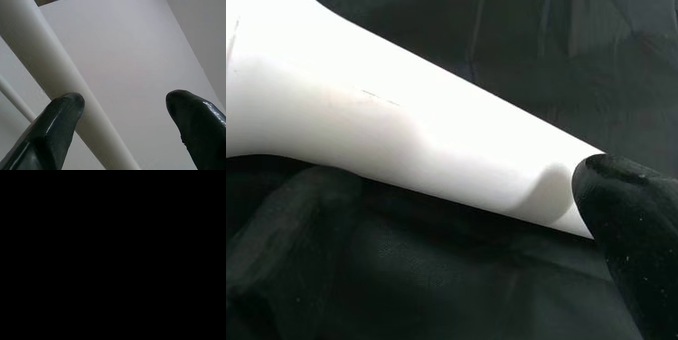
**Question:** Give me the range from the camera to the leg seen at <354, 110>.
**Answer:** 8.3 cm

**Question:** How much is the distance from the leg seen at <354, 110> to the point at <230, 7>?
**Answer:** 3.1 cm

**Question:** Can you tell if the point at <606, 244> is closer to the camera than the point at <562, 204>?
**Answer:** yep

